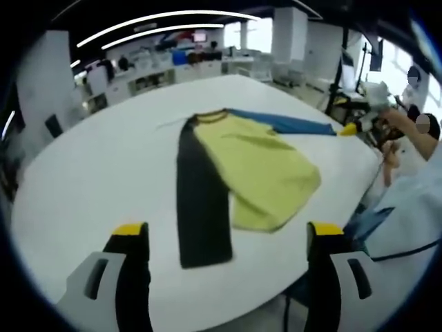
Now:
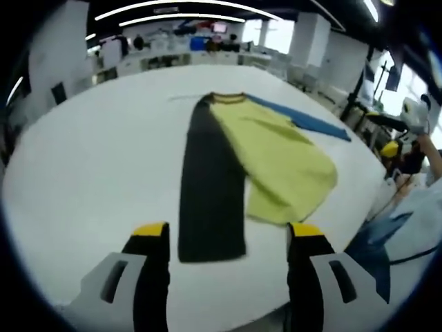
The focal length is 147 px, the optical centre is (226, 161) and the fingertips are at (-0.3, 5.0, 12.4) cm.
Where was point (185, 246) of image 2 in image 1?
[184, 255]
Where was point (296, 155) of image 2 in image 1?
[276, 164]
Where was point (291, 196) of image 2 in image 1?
[271, 205]
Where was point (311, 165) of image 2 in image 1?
[291, 172]
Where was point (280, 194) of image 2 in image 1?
[261, 204]
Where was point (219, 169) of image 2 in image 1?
[206, 189]
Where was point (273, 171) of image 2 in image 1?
[253, 183]
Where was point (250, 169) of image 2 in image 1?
[232, 185]
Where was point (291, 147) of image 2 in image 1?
[271, 157]
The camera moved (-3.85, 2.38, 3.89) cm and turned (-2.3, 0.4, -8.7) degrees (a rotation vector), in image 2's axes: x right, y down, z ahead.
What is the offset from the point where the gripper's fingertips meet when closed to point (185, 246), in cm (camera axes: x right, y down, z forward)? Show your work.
Same point in image 1: (184, 255)
Lens distortion: too large to triangulate
Depth by eye ≈ 16.3 cm
Right of the camera ≈ -5.4 cm
Down from the camera ≈ 10.9 cm
Offset = (right, down, depth) - fingertips = (-5.4, 10.9, 16.3) - (-0.3, 5.0, 12.4) = (-5.1, 5.9, 3.9) cm
If I closed now, would that point be between the fingertips? no
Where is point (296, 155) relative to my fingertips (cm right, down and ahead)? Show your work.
Same point in image 1: (276, 164)
Lens distortion: too large to triangulate
Depth by eye ≈ 29.9 cm
Right of the camera ≈ 15.5 cm
Down from the camera ≈ -1.3 cm
Offset = (right, down, depth) - fingertips = (15.5, -1.3, 29.9) - (-0.3, 5.0, 12.4) = (15.8, -6.3, 17.5) cm
If I closed now, would that point be between the fingertips? no
